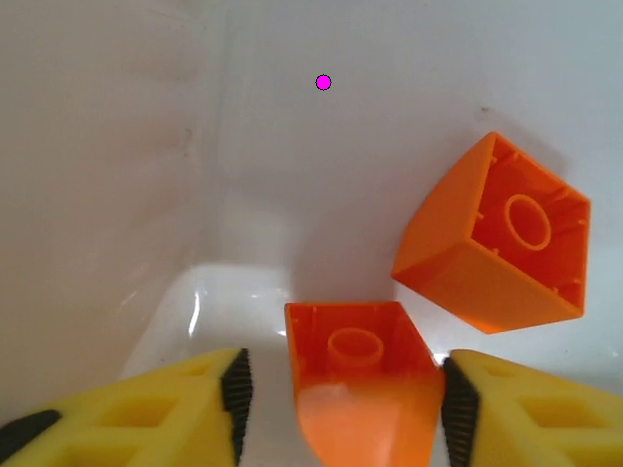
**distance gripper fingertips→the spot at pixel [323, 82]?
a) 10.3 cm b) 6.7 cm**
b

